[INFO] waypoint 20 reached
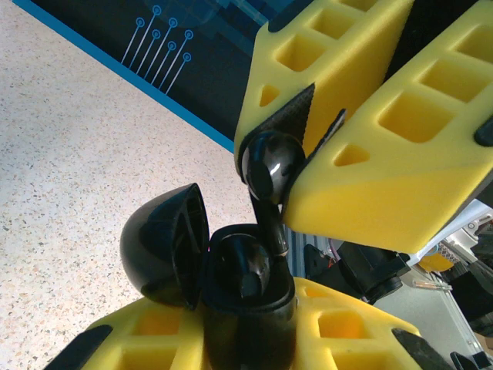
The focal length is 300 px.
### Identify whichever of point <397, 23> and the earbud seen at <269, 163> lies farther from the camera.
point <397, 23>

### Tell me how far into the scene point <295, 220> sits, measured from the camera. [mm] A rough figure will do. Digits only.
65

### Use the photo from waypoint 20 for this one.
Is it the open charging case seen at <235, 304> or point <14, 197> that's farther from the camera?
point <14, 197>

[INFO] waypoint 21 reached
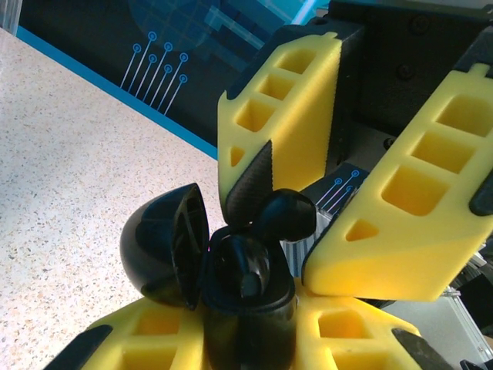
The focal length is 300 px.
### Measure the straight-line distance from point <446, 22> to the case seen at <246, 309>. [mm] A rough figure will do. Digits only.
101

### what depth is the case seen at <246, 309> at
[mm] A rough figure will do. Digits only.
56

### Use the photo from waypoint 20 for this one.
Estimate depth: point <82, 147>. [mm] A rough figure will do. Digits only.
397

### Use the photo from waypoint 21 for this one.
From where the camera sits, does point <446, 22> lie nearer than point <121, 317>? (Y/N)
N

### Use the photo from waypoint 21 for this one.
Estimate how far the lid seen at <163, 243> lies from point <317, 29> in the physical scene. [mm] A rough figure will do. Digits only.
90

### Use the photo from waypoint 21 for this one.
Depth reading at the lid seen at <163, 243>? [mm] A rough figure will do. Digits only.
58

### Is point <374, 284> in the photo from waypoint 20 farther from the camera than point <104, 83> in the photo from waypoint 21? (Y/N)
N

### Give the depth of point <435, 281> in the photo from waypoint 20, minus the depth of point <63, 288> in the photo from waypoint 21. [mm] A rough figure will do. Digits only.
560

